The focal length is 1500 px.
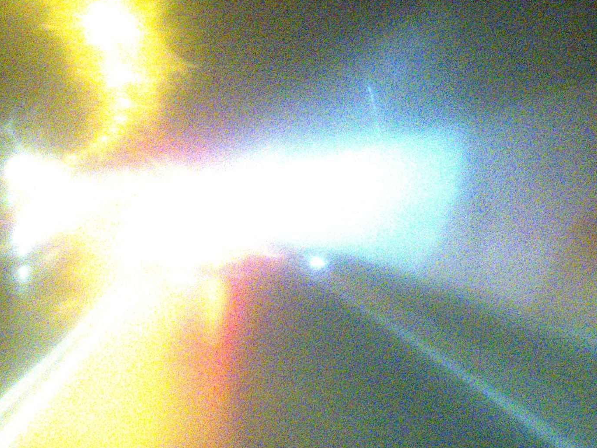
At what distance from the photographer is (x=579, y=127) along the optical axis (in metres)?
16.7

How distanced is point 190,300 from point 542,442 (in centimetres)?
2171

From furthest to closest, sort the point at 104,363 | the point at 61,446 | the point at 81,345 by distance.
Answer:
the point at 81,345, the point at 104,363, the point at 61,446

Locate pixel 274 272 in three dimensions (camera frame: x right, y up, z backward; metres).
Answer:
(-0.49, -1.00, -31.29)

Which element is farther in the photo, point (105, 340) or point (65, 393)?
point (105, 340)

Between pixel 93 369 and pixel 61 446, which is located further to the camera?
pixel 93 369

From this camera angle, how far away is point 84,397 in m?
11.9

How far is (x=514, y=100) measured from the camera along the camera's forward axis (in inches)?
768

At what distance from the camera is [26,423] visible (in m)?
10.0

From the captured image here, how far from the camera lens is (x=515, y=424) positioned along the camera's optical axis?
10.6 meters

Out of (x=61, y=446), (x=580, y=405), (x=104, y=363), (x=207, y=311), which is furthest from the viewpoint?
(x=207, y=311)

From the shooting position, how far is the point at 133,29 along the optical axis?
30.2 metres

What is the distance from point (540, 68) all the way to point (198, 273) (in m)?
14.9

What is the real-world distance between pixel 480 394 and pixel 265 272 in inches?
762

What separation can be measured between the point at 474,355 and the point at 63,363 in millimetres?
3869

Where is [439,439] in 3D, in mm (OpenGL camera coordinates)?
(930, -1407, -9894)

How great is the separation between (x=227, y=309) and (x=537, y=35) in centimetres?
1471

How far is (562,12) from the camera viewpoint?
15.4m

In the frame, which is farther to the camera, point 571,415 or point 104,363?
point 104,363

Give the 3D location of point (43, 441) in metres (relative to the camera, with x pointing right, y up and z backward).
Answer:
(-1.65, -1.40, -9.69)

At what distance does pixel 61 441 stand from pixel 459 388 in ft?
13.7

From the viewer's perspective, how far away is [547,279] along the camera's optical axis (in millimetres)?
17122

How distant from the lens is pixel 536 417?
10687mm
